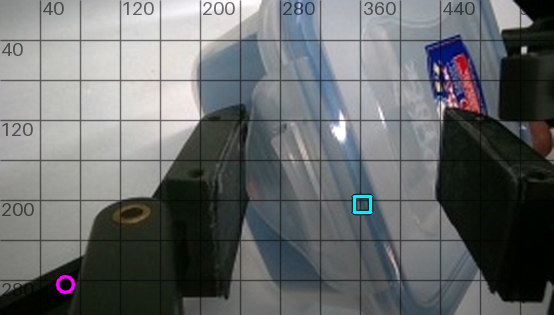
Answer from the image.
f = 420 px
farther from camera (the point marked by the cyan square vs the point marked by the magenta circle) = the point marked by the cyan square
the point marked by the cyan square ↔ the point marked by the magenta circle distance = 5.9 centimeters
